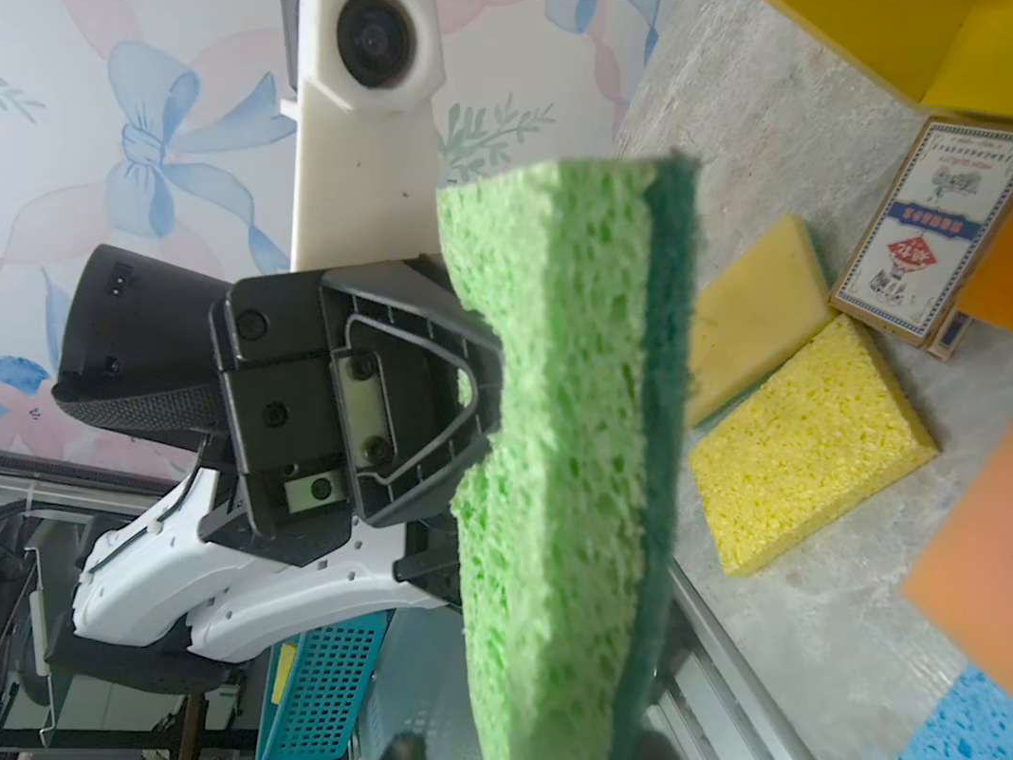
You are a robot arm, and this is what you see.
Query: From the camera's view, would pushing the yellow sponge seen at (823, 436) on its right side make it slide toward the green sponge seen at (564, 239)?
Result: Yes
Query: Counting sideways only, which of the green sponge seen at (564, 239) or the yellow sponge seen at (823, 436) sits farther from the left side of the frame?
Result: The yellow sponge
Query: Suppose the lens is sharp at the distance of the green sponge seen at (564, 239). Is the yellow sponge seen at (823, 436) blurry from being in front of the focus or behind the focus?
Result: Behind the focus
